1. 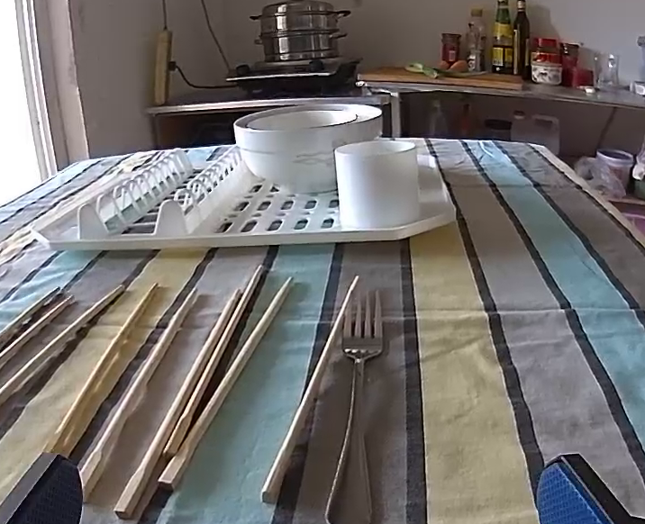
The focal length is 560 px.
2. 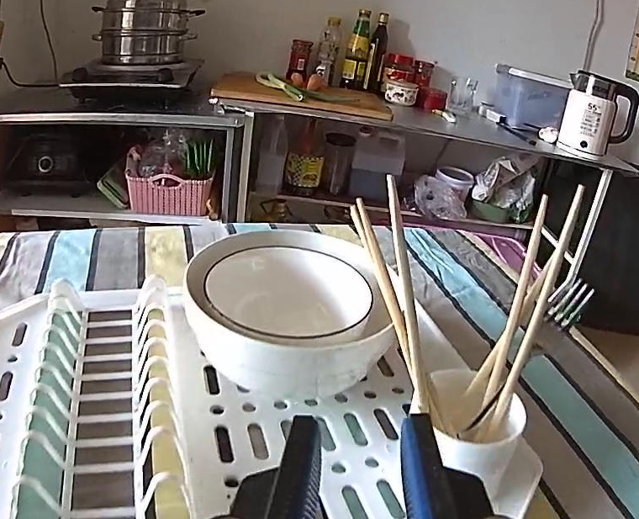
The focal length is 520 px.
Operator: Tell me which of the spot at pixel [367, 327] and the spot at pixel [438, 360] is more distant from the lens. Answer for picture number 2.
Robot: The spot at pixel [438, 360]
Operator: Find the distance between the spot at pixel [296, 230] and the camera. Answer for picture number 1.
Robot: 17.5 inches
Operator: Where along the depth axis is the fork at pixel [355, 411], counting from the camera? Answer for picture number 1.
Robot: 10.0 inches
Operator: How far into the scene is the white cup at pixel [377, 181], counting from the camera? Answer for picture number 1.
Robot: 16.8 inches
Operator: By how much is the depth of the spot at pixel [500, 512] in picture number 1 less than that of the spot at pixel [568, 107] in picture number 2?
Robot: 42.8 inches
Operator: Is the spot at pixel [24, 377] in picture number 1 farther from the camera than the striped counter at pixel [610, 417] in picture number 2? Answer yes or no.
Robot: No
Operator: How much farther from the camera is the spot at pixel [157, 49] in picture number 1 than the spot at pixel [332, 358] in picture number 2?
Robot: 49.3 inches
